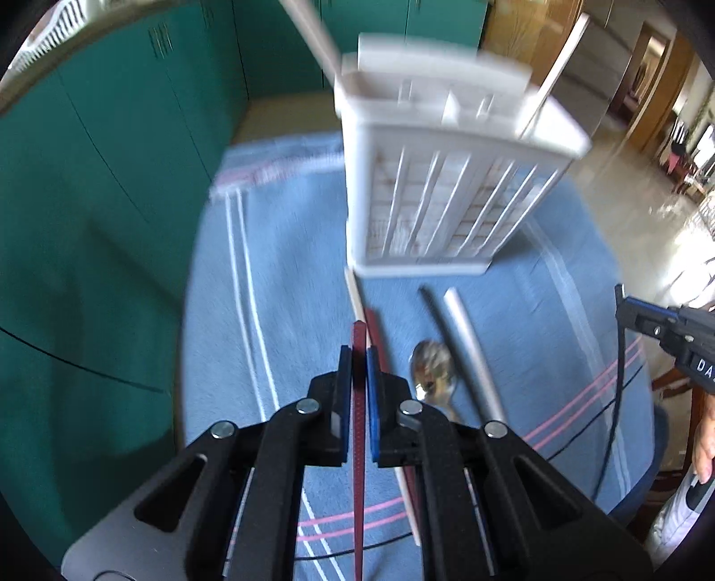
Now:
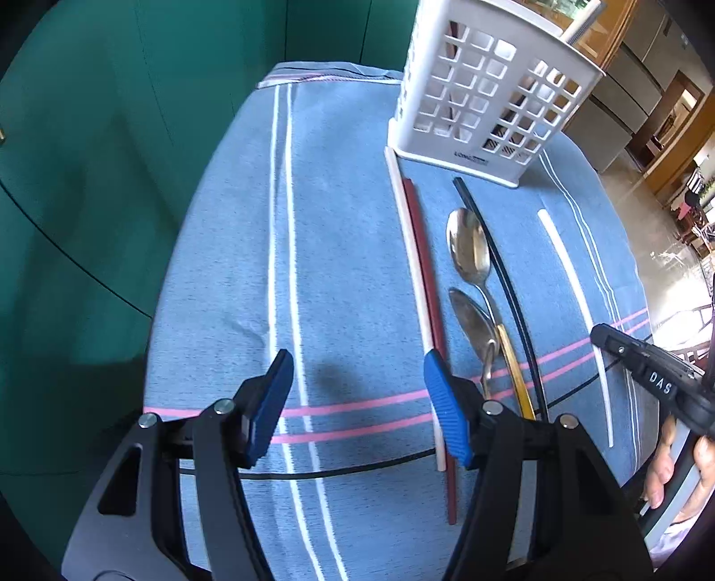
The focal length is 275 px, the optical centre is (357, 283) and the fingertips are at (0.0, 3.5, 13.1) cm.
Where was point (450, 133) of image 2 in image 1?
[407, 247]
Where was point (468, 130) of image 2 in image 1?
[426, 240]
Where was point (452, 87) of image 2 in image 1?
[400, 206]
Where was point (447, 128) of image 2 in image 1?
[402, 244]
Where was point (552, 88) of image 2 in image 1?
[524, 176]
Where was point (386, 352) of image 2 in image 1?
[365, 478]
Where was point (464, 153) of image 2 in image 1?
[427, 258]
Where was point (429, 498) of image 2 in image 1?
[413, 561]
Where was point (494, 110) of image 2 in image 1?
[454, 214]
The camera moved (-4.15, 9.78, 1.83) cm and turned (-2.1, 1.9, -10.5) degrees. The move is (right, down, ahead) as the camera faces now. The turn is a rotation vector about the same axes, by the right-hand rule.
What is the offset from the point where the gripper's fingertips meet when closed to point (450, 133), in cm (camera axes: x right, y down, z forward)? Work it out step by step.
Match in image 1: (407, 247)
Lens distortion: too large to triangulate
Depth by eye ≈ 19.7 cm
Right of the camera ≈ 7.8 cm
Down from the camera ≈ -12.6 cm
From the fingertips = (right, down, depth) − fingertips = (7.8, -12.6, 19.7) − (0.0, 3.5, 13.1) = (7.8, -16.1, 6.6) cm
Would closing now pinch that exact spot? no
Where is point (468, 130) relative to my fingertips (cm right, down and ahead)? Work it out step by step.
Match in image 1: (426, 240)
Lens distortion: too large to triangulate
Depth by eye ≈ 19.1 cm
Right of the camera ≈ 9.3 cm
Down from the camera ≈ -12.8 cm
From the fingertips = (right, down, depth) − fingertips = (9.3, -12.8, 19.1) − (0.0, 3.5, 13.1) = (9.3, -16.3, 6.0) cm
Would closing now pinch that exact spot? no
